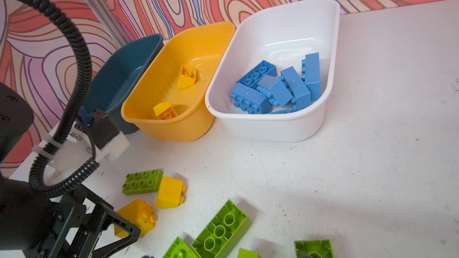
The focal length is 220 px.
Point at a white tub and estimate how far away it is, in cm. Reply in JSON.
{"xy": [285, 32], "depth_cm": 39.9}
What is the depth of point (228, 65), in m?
0.351
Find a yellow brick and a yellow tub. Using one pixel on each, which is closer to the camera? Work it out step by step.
Yellow brick: at (170, 197), depth ≈ 28.6 cm
Yellow tub: at (195, 49), depth ≈ 48.2 cm
Comparison: 28.6 < 48.2
Closer: yellow brick
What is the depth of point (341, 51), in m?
0.358
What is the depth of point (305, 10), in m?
0.365
